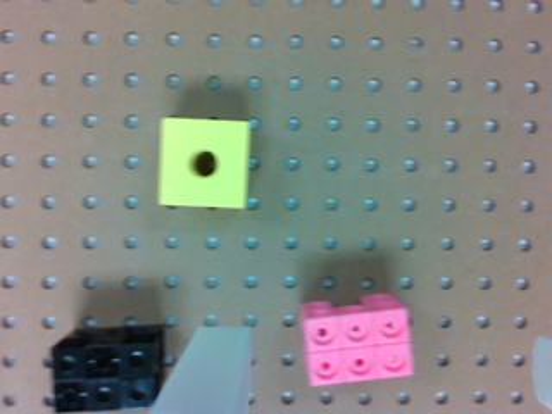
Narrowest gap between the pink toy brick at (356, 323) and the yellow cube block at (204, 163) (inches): 3.2
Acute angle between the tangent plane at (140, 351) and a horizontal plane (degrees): 2
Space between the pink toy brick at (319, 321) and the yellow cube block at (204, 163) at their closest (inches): 2.8
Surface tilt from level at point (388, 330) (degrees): 8
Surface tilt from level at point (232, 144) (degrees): 1
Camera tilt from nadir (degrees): 4
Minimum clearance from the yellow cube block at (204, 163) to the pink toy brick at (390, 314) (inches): 3.7
